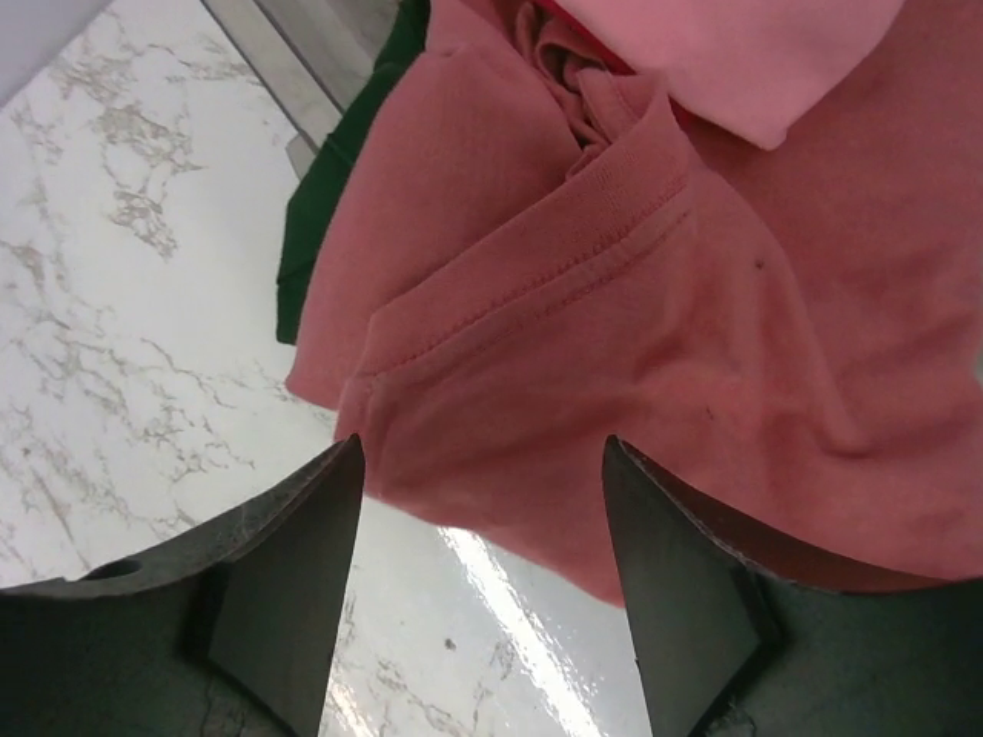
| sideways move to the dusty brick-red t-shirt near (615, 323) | 4 cm right |
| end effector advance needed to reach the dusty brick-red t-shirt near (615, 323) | 3 cm |
